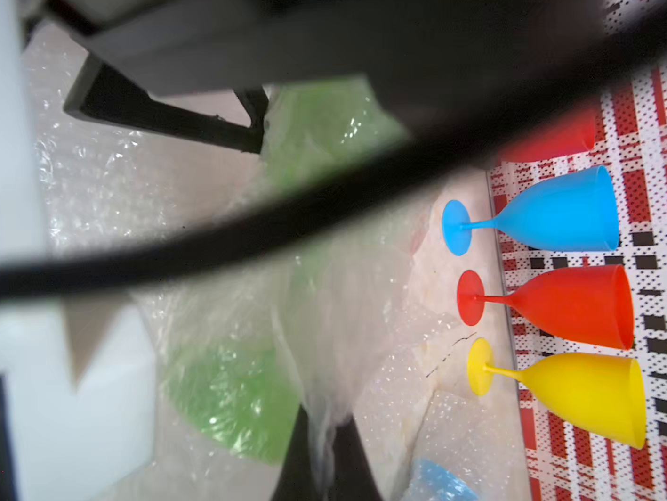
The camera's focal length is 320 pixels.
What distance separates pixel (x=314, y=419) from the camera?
8.1 centimeters
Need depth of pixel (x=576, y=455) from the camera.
54.8 centimeters
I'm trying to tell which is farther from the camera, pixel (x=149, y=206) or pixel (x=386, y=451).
pixel (x=386, y=451)
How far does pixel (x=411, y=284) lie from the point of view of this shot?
39.4 centimeters
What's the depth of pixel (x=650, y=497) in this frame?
48.7 centimeters
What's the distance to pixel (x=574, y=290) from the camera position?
34.9 centimeters
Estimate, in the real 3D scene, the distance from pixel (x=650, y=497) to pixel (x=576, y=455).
8.5 centimeters
